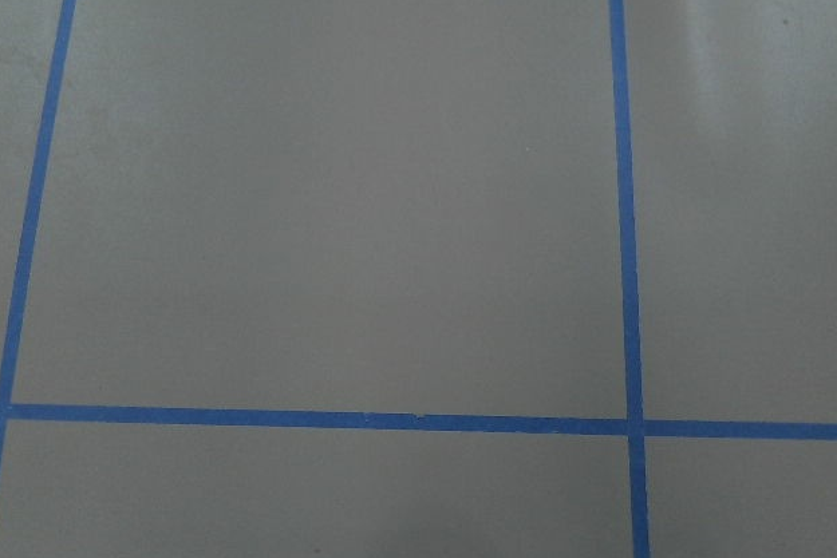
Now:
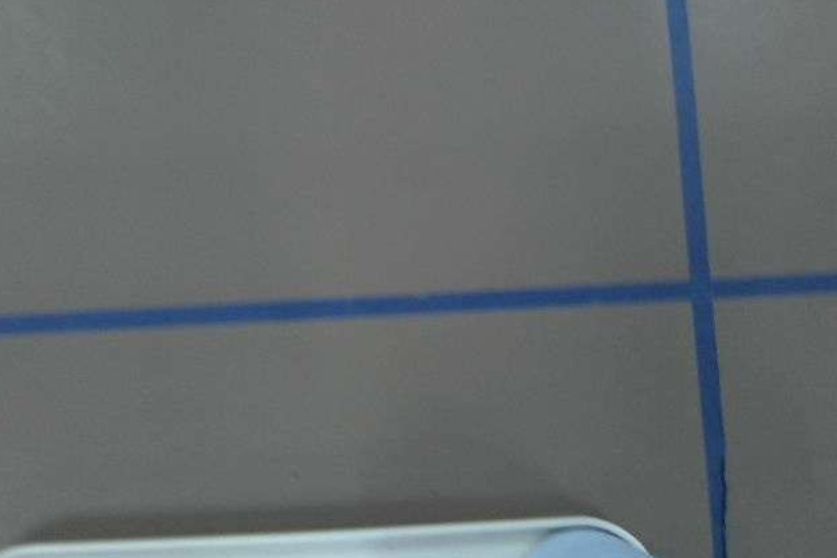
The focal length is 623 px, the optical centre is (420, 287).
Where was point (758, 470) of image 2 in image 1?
out of view
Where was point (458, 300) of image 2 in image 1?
[449, 423]
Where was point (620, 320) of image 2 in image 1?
[572, 448]
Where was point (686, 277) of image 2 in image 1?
[624, 417]
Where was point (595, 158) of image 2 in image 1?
[559, 322]
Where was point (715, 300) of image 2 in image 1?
[646, 437]
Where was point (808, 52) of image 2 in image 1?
[724, 252]
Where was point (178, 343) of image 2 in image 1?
[238, 441]
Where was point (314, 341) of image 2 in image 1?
[338, 447]
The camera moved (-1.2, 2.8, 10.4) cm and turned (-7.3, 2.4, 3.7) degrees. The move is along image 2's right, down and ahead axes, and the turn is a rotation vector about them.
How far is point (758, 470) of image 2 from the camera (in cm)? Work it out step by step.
Match in image 1: out of view, so can't triangulate
Depth by eye ≈ 28.9 cm
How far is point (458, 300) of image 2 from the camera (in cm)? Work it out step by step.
Match in image 1: (449, 423)
Lens distortion: small
Without the rotation = (449, 423) rotated by (7.3, -2.4, -3.7) degrees = (429, 340)
Disparity in y = 340 - 300 = 40 px
Pixels from centre = 340 - 287 = 53 px
Depth = (focal length · move down - pixels from centre · move ahead) / disparity = (623 · 2.8 - 53 · 10.4) / 40 = (1744.4 - 551.2) / 40 = 1193.2 / 40 = 29.8 cm
